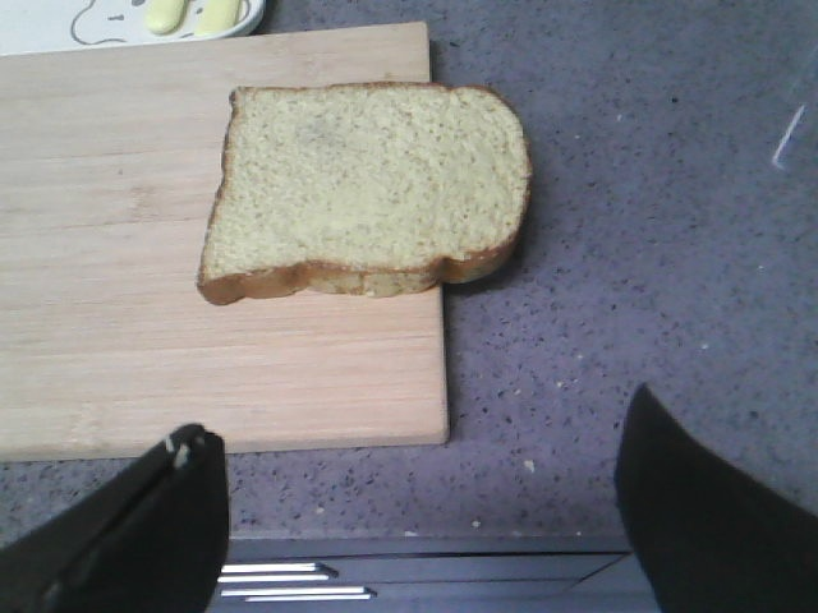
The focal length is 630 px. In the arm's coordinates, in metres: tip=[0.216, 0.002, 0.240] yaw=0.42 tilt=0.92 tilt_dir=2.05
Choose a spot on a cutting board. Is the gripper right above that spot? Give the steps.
Cutting board: pixel (118, 354)
Going straight down, the gripper lands at: (453, 573)
Error right in the image ≈ -0.136 m
Error up in the image ≈ 0.087 m
Image right, in the arm's axes = (cos(yaw), sin(yaw)) = (cos(0.42), sin(0.42)) = (0.913, 0.408)
Image up, in the arm's axes = (-sin(yaw), cos(yaw)) = (-0.408, 0.913)
Move = error right × image right + error up × image up = -0.136 × (0.913, 0.408) + 0.087 × (-0.408, 0.913) = (-0.160, 0.024) m
New position = tip + move = (0.216, 0.002) + (-0.160, 0.024) = (0.056, 0.026) m
Distance to move = √((-0.160)² + 0.024²) = 0.162 m
Lined up (within 0.02 m)? 0.162 ≥ 0.02, so no
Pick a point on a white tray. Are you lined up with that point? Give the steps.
White tray: pixel (35, 26)
Going straight down, the gripper lands at: (453, 573)
Error right in the image ≈ -0.251 m
Error up in the image ≈ 0.331 m
Image right, in the arm's axes = (cos(yaw), sin(yaw)) = (cos(0.42), sin(0.42)) = (0.913, 0.408)
Image up, in the arm's axes = (-sin(yaw), cos(yaw)) = (-0.408, 0.913)
Move = error right × image right + error up × image up = -0.251 × (0.913, 0.408) + 0.331 × (-0.408, 0.913) = (-0.364, 0.200) m
New position = tip + move = (0.216, 0.002) + (-0.364, 0.200) = (-0.148, 0.202) m
Distance to move = √((-0.364)² + 0.200²) = 0.415 m
Lined up (within 0.02 m)? 0.415 ≥ 0.02, so no
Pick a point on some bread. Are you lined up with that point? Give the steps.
Bread: pixel (371, 188)
Going straight down, the gripper lands at: (453, 573)
Error right in the image ≈ -0.026 m
Error up in the image ≈ 0.153 m
Image right, in the arm's axes = (cos(yaw), sin(yaw)) = (cos(0.42), sin(0.42)) = (0.913, 0.408)
Image up, in the arm's axes = (-sin(yaw), cos(yaw)) = (-0.408, 0.913)
Move = error right × image right + error up × image up = -0.026 × (0.913, 0.408) + 0.153 × (-0.408, 0.913) = (-0.086, 0.129) m
New position = tip + move = (0.216, 0.002) + (-0.086, 0.129) = (0.130, 0.131) m
Distance to move = √((-0.086)² + 0.129²) = 0.155 m
Lined up (within 0.02 m)? 0.155 ≥ 0.02, so no
